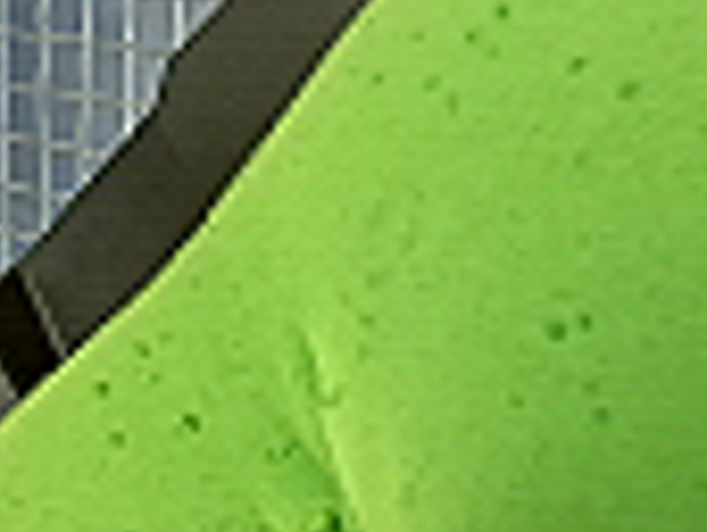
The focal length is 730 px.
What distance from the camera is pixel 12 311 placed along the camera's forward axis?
1.517ft

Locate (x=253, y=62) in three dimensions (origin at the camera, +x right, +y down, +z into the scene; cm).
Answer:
(-4.5, -9.3, 32.9)

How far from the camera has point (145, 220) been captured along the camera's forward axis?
0.409 m

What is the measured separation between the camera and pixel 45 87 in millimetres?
704

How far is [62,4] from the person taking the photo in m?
0.671

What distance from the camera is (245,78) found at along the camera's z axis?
0.332 meters

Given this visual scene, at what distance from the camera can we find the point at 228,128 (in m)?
0.340

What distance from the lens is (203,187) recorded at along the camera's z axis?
0.351 m

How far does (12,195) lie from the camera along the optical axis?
76.1 cm

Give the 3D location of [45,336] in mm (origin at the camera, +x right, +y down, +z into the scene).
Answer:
(-200, 46, 462)

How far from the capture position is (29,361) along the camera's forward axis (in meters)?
0.450

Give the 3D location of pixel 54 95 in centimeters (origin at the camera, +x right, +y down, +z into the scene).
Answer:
(-29.5, -16.8, 70.2)
